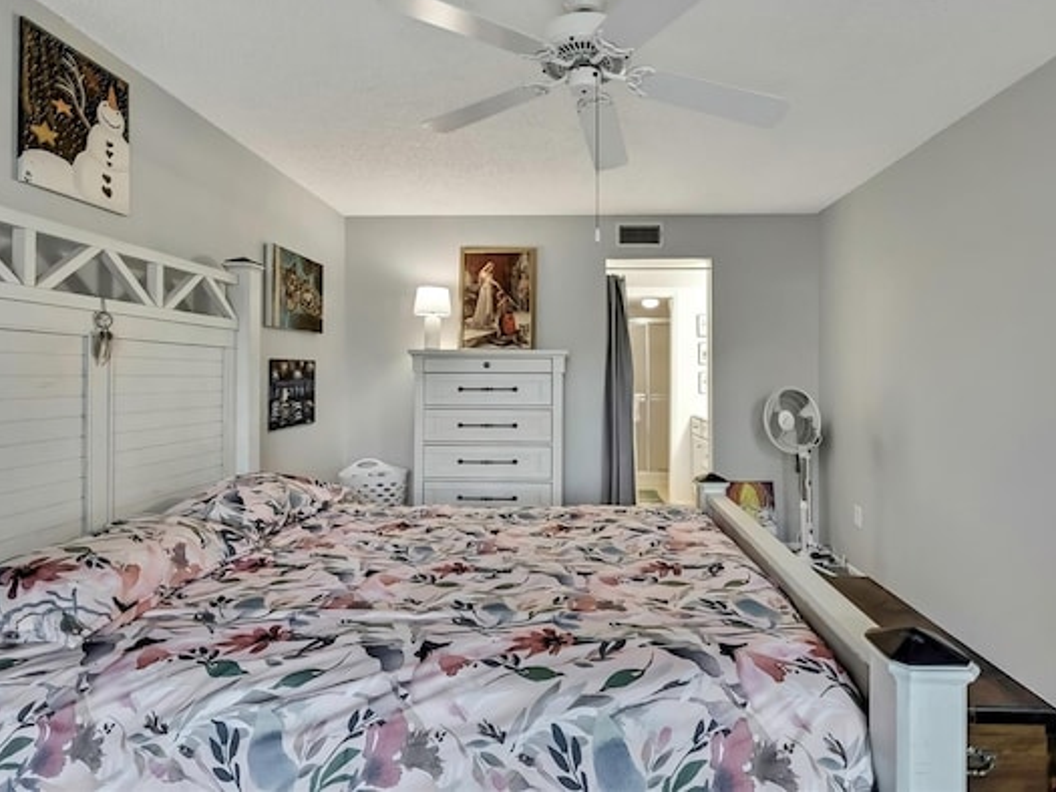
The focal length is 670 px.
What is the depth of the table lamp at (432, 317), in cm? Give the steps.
Edges: (432, 285), (432, 348)
Real span ≈ 40.1 cm
Span in pixels = 348 - 285 = 63 px
Distance = focal length × real span / span in pixels = 670 × 40.1 / 63 = 426.5 cm
